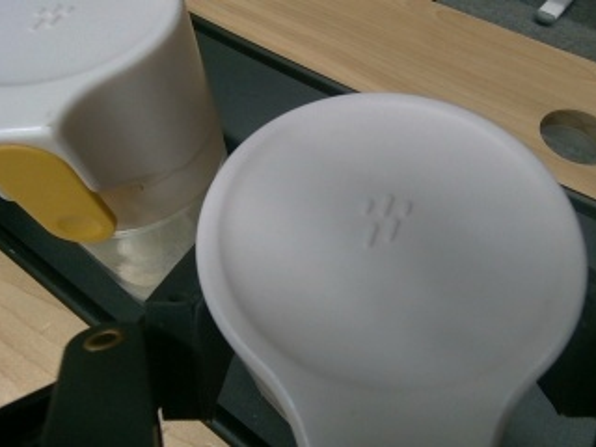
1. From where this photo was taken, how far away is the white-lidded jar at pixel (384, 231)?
around 66 millimeters
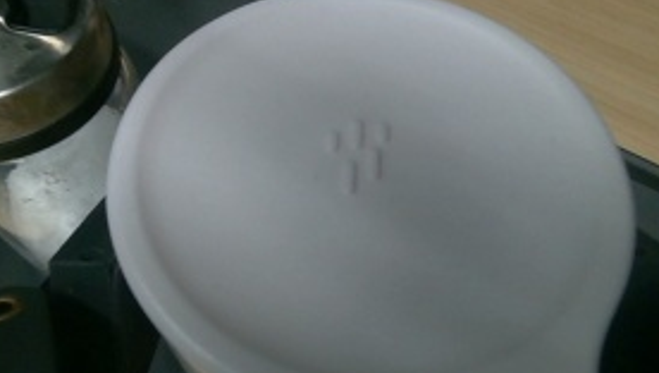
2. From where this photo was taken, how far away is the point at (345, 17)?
around 68 millimeters
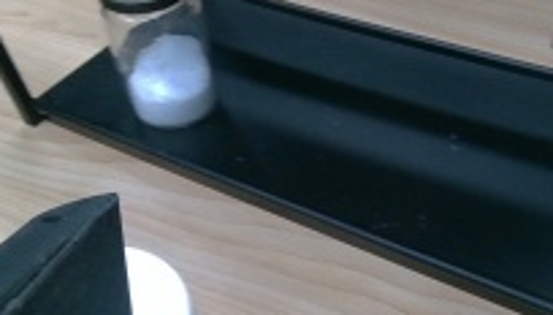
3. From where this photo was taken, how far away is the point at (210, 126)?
around 403 millimeters
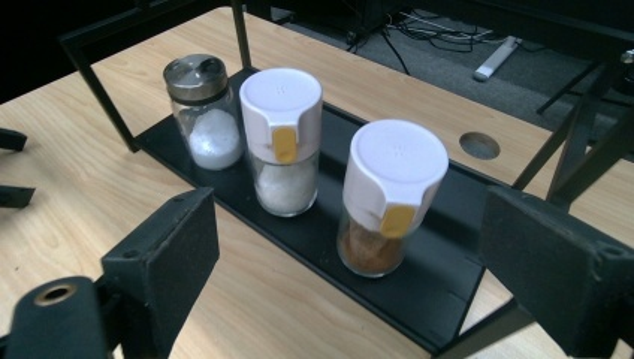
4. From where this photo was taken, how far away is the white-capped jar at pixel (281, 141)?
around 220 millimeters
